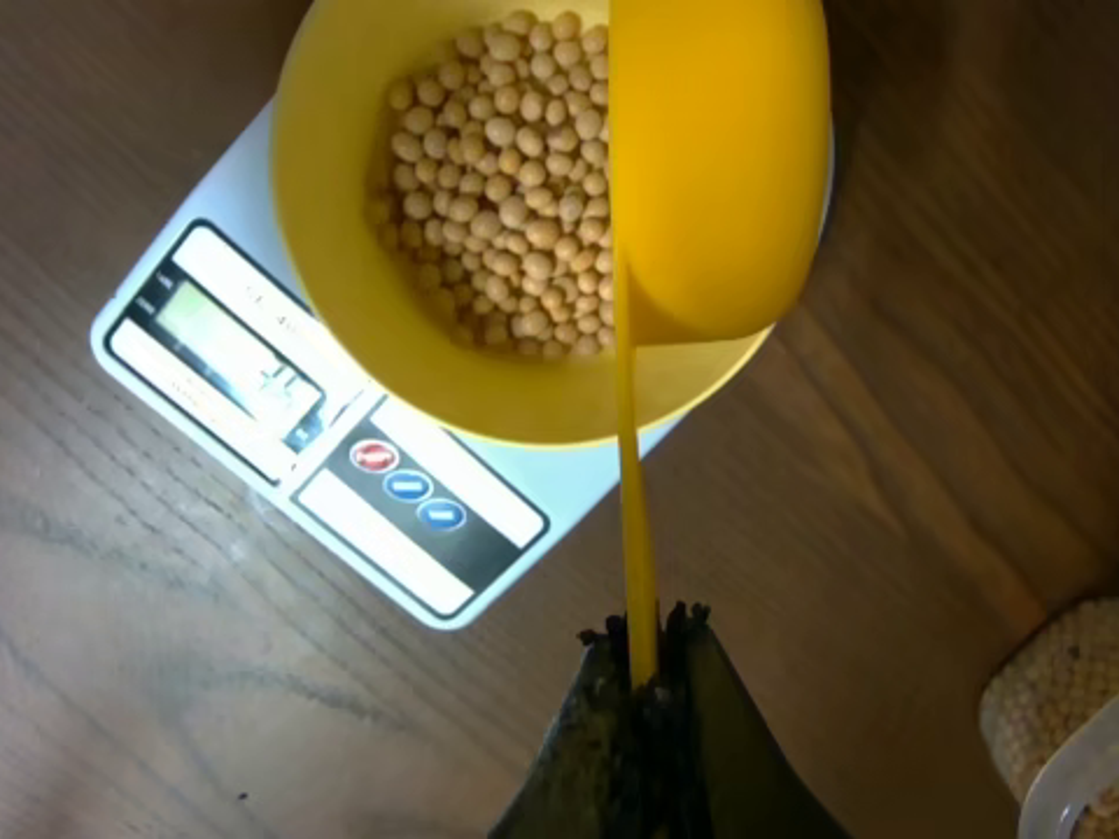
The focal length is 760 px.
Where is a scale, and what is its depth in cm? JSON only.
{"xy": [441, 509], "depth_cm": 24.7}
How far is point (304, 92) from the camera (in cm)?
16.1
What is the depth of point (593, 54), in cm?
19.3
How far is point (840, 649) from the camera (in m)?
0.29
